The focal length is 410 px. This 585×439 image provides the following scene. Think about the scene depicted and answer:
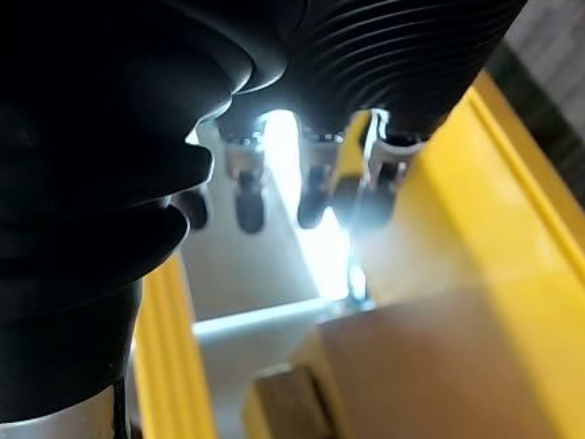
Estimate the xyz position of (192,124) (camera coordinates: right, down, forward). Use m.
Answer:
(-0.017, -0.016, 0.068)

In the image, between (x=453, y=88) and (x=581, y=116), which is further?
(x=581, y=116)

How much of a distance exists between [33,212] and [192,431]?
352mm

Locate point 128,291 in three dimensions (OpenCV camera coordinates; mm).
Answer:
(-28, 12, 66)

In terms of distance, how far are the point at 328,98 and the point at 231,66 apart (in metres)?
0.04

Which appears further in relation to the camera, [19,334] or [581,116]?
[581,116]

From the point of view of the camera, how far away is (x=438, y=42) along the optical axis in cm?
8.1

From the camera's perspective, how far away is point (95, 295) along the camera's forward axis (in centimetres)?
5.8

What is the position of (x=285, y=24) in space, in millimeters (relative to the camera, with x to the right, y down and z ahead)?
(-1, -32, 72)

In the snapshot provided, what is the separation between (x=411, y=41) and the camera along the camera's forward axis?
0.265 ft

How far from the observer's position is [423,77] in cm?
8.9

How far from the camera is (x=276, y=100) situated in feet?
0.32

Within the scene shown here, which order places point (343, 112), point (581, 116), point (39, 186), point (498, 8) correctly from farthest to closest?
point (581, 116)
point (343, 112)
point (498, 8)
point (39, 186)

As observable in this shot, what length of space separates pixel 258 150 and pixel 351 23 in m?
0.06

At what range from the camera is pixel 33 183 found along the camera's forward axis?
0.05 m

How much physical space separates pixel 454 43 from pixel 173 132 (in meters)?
0.05

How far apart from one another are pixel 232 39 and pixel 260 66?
0.01m

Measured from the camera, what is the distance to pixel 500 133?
0.66 m

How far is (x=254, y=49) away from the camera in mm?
68

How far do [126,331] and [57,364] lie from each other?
13mm

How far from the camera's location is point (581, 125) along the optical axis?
2.243 feet

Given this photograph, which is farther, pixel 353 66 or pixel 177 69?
pixel 353 66

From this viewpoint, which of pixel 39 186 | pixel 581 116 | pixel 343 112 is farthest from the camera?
pixel 581 116
